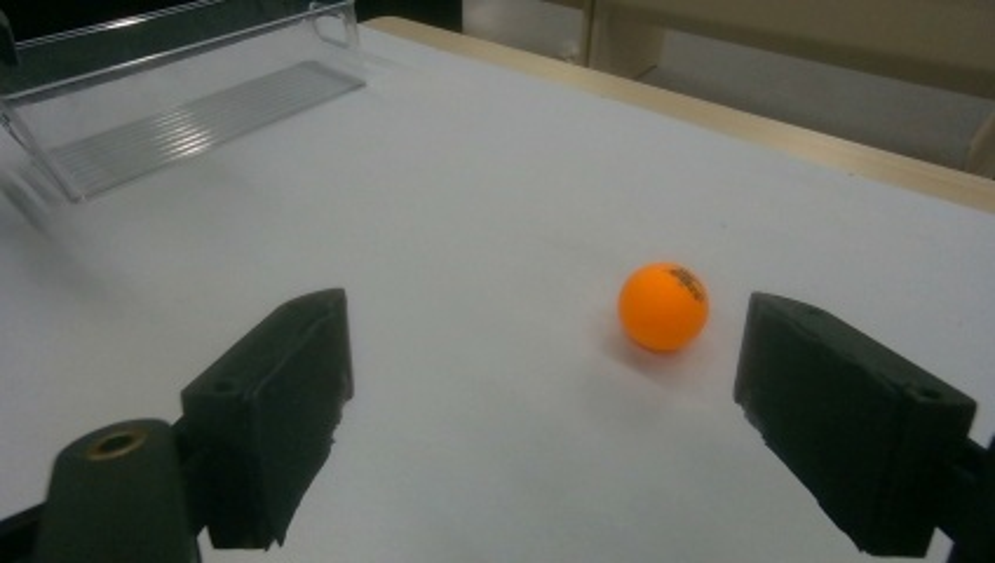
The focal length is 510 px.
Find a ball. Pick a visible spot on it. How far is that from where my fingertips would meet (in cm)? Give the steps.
Where the fingertips would meet: pixel (536, 311), depth ≈ 11.2 cm
Ball: pixel (665, 308), depth ≈ 22.2 cm
Ahead = object depth − fingertip depth = 22.2 − 11.2 = 11.0 cm
Right of the fingertips ≈ 6.4 cm
Down from the fingertips ≈ 0.5 cm
Straight-line distance = √(ahead² + right² + down²) = √(11.0² + 6.4² + 0.5²) = 12.7 cm
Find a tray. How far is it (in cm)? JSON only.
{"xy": [200, 106], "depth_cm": 37.6}
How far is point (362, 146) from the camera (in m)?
0.39
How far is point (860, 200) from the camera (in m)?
0.33
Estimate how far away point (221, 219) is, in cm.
32.4
